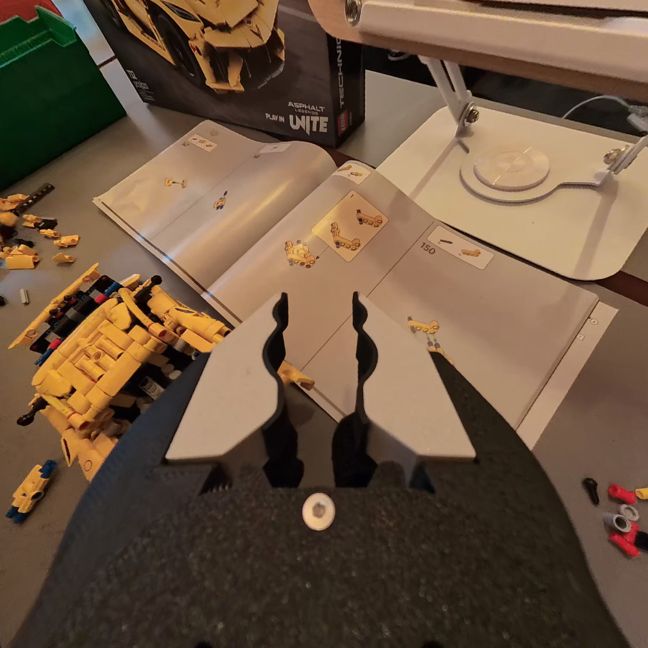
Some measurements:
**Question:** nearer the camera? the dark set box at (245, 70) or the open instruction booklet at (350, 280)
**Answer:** The open instruction booklet.

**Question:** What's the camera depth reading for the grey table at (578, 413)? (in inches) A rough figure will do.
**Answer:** 7 inches.

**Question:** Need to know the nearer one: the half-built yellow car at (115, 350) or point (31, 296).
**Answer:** The half-built yellow car at (115, 350).

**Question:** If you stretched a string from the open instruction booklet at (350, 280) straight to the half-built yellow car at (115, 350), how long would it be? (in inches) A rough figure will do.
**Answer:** 7 inches.

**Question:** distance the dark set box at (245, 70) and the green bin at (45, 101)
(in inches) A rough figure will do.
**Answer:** 12 inches.

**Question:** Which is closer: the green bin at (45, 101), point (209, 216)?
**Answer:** Point (209, 216).

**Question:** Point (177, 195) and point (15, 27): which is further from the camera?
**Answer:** Point (15, 27).

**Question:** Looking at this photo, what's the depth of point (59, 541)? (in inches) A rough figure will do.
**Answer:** 7 inches.

